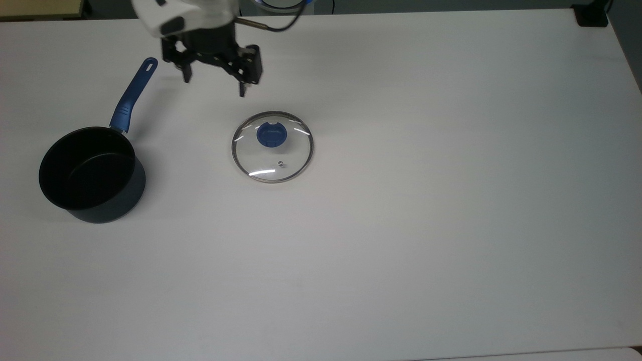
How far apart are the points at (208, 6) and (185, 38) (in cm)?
8.8
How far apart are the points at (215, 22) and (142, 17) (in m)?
0.086
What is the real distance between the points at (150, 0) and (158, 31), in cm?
3.8
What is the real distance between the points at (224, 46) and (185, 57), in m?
0.088
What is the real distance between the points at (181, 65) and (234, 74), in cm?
8.8
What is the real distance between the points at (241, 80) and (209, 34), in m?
0.114
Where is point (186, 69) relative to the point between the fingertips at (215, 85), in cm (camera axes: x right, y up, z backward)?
-4.0, 2.0, 2.8
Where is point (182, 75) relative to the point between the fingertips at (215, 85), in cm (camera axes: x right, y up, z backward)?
-5.1, 1.3, 1.4
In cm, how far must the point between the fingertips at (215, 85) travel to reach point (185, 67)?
5.7
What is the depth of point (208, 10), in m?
0.546
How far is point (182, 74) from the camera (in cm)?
72.4
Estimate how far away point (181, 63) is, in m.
0.692
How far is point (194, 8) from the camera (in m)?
0.537
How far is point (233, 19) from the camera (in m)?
0.611
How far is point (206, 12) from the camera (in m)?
0.548
